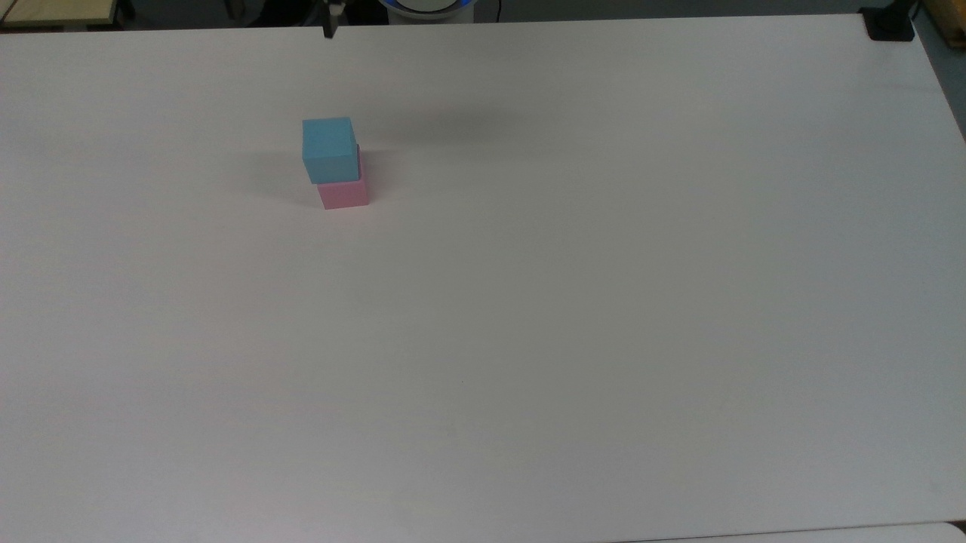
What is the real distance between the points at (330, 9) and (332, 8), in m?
0.002
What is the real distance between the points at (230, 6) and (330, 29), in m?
0.092
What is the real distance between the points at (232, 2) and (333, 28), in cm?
9.5
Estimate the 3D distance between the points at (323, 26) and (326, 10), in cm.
1.9
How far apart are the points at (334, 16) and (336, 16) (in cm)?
0.1
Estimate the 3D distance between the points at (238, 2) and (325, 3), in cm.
9.8
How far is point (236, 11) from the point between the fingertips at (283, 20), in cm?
4.3
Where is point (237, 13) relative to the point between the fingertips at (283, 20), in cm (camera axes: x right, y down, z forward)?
-4.3, -0.7, -0.1
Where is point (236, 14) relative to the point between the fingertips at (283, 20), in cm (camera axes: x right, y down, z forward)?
-4.3, -0.5, -0.3
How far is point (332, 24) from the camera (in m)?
0.612
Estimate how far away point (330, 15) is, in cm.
60.4
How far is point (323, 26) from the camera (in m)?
0.611
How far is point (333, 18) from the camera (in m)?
0.607
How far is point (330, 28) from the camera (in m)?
0.617
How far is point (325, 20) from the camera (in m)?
0.605
